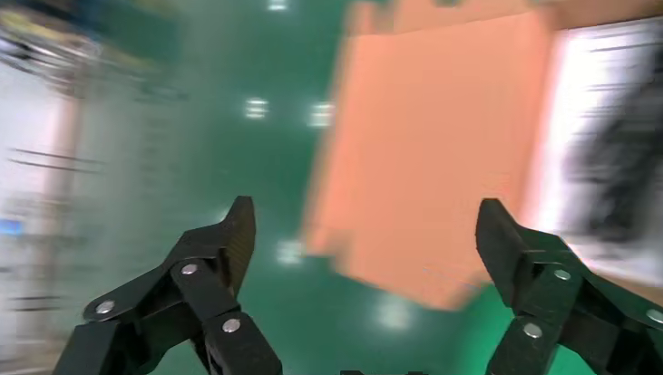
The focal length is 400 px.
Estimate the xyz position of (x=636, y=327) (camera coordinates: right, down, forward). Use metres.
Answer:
(0.073, 0.034, 0.091)

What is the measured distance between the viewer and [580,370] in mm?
280

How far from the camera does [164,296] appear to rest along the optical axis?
10.8 cm

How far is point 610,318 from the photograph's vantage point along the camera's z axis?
0.098 m

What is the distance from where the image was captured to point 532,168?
320 millimetres

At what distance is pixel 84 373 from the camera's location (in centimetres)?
7.8

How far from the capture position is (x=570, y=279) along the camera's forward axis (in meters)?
0.104

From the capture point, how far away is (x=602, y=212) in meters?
0.287

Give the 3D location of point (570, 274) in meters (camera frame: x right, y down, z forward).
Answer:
(0.066, 0.024, 0.106)

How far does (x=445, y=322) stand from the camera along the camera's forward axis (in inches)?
13.82

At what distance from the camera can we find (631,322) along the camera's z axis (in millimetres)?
92

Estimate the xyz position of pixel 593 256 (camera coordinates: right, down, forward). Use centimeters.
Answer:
(19.5, 5.2, 28.5)
